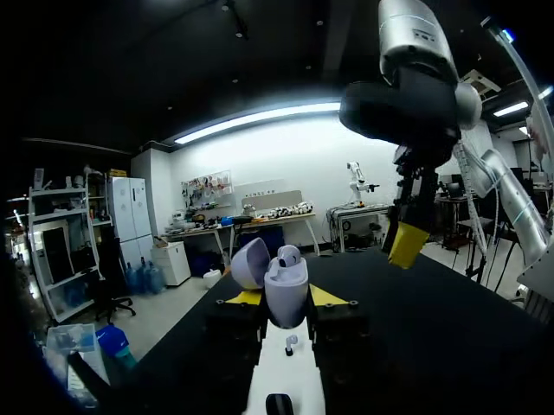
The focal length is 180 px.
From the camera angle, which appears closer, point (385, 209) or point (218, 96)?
point (385, 209)

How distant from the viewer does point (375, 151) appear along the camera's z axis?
2919 millimetres

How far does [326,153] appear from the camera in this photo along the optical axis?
3.017m

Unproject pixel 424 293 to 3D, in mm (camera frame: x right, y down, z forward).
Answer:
(292, 165, 291)

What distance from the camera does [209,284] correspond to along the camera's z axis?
2.163m

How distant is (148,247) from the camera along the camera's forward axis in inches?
101.07

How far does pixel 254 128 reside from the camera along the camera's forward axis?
10.222ft

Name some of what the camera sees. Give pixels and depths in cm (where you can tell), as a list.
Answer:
- lid [249, 262]
- lavender earbud case [286, 303]: 9.3 cm

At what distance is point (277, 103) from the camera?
263.8 centimetres

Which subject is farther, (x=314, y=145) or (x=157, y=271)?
(x=314, y=145)

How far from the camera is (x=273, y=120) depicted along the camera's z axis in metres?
3.069

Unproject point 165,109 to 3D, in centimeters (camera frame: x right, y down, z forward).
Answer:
(-249.3, -218.1, 255.4)

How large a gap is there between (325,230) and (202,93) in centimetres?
338.9

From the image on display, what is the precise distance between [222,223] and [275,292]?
9.414 ft

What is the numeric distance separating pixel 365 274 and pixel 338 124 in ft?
10.517

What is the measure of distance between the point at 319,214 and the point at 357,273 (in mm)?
2631

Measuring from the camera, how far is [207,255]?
2700mm
